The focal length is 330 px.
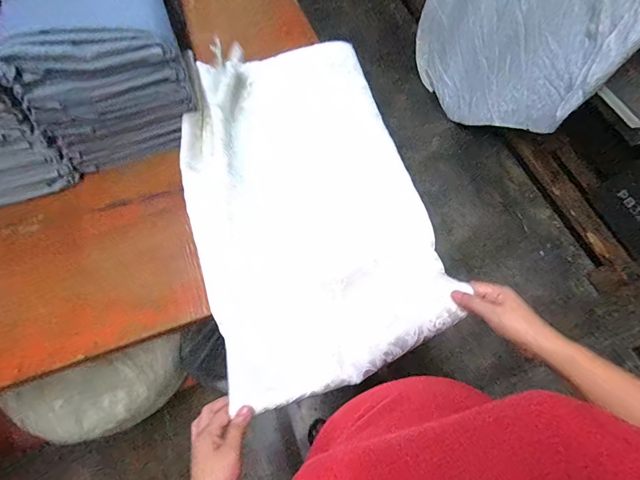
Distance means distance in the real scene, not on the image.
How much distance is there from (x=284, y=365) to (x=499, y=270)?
141.8 centimetres

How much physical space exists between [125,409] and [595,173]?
2.010m

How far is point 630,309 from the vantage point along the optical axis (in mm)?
1413

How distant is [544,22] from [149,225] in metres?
1.564

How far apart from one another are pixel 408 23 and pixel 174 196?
2244 mm

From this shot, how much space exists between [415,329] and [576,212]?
1.446 metres

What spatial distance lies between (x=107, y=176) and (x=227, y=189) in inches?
10.42

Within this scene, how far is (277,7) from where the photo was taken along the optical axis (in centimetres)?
91.4

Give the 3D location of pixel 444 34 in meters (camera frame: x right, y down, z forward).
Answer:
(0.662, -1.092, 1.780)

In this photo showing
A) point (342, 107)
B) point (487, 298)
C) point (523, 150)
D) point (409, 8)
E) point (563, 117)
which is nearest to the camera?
point (487, 298)

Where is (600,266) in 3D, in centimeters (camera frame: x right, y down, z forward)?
(123.7, 11.5, 147.5)

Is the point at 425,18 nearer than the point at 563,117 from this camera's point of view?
No

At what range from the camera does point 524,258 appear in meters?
1.563

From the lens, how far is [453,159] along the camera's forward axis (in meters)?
1.799

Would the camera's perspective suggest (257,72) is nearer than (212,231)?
No

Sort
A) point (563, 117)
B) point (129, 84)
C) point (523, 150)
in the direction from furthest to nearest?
point (523, 150), point (563, 117), point (129, 84)

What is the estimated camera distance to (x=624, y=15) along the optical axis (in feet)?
3.333

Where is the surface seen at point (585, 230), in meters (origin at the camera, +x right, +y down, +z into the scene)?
(1.181, -0.045, 1.490)

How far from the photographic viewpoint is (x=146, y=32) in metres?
0.495

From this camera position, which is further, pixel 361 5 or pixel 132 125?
pixel 361 5

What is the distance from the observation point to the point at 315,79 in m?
0.763

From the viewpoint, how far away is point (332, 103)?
73.8cm

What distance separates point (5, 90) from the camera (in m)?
0.496
